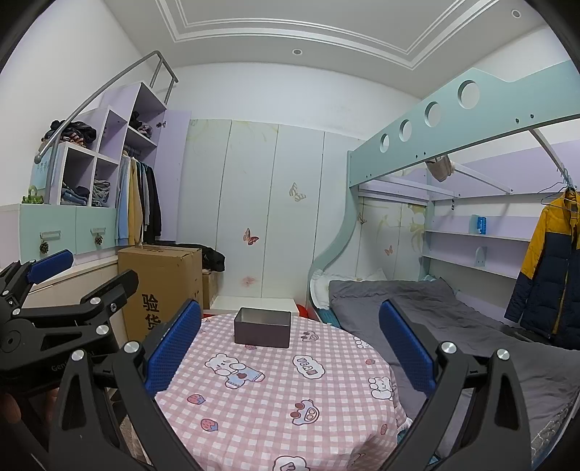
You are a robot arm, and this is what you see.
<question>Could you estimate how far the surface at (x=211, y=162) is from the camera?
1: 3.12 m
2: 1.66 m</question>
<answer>2</answer>
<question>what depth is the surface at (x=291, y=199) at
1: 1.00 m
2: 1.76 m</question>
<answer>2</answer>
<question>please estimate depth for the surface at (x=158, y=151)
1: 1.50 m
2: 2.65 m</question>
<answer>1</answer>
